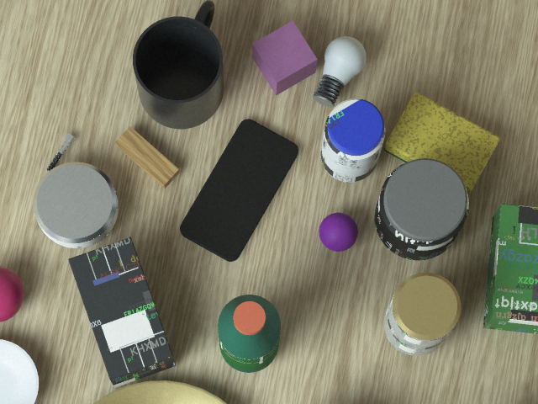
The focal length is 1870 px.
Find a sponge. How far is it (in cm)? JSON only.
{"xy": [441, 139], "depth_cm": 192.8}
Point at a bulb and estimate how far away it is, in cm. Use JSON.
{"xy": [339, 68], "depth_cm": 193.3}
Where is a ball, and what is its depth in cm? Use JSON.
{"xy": [338, 231], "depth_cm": 189.4}
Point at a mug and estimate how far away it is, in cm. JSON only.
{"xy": [180, 70], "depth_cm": 196.5}
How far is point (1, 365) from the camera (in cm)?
189.6
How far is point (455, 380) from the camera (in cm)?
190.3
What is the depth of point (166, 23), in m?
1.88
